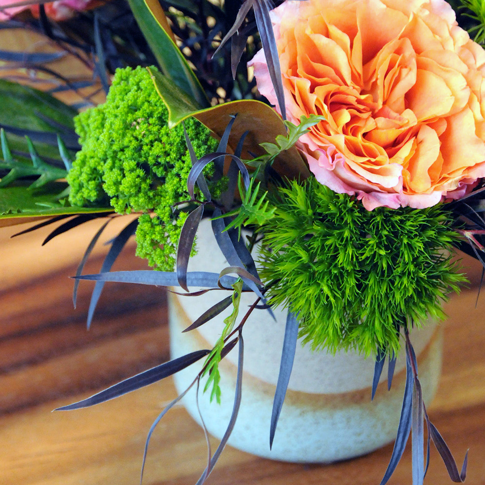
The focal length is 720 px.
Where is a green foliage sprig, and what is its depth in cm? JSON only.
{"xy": [356, 266], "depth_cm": 27.9}
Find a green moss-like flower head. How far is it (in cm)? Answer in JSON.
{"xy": [137, 161], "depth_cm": 28.8}
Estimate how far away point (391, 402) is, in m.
0.390
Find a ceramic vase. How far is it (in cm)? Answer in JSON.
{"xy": [312, 384], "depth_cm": 36.6}
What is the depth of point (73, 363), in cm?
46.8
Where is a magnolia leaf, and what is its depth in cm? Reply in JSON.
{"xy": [244, 123], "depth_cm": 28.6}
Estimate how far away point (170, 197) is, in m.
0.287
